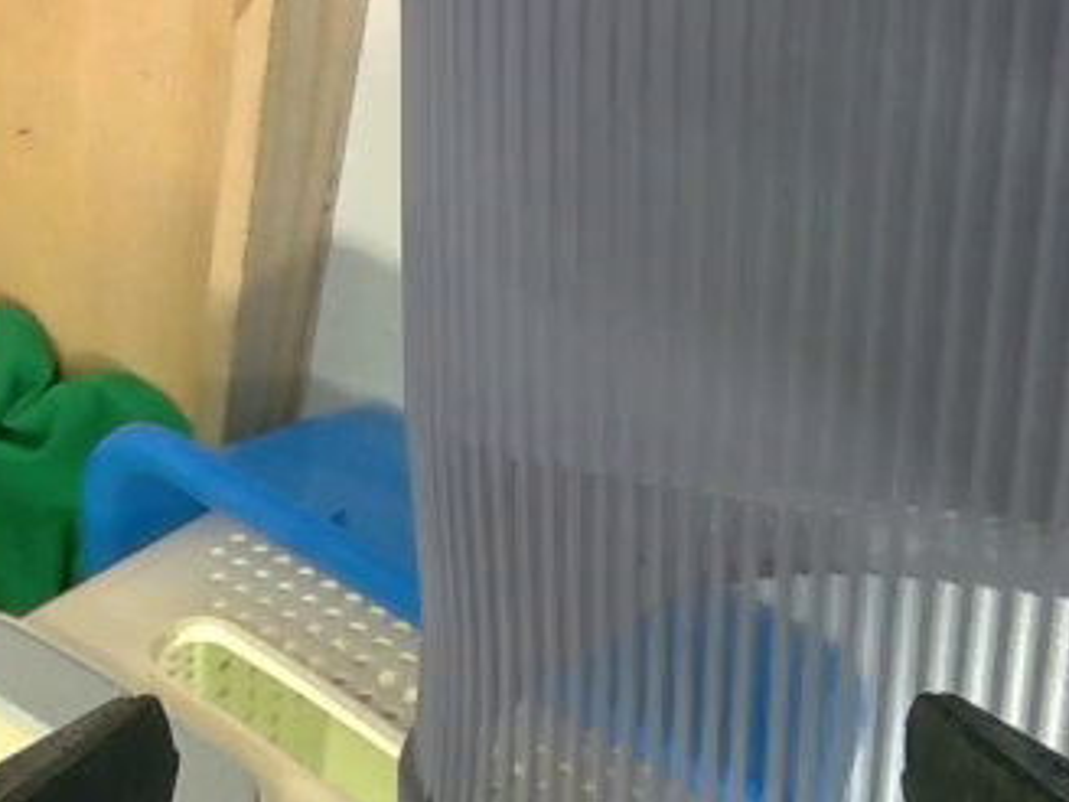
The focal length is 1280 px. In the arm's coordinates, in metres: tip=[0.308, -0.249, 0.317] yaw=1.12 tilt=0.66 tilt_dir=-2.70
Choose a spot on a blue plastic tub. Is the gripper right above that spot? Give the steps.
Blue plastic tub: pixel (321, 487)
Spot straight below the gripper: (1064, 226)
Offset right in the picture ≈ -0.223 m
Offset up in the picture ≈ -0.102 m
Picture right, in the arm's axes = (cos(yaw), sin(yaw)) = (cos(1.12), sin(1.12)) = (0.436, 0.900)
Picture up, in the arm's axes = (-sin(yaw), cos(yaw)) = (-0.900, 0.436)
Move = offset right · picture right + offset up · picture up = -0.223 · (0.436, 0.900) + (-0.102) · (-0.900, 0.436) = (-0.005, -0.245) m
Target = tip + move = (0.308, -0.249) + (-0.005, -0.245) = (0.303, -0.494) m
Length of the move = √((-0.005)² + (-0.245)²) = 0.245 m
Lined up (within 0.02 m)? 0.245 ≥ 0.02, so no
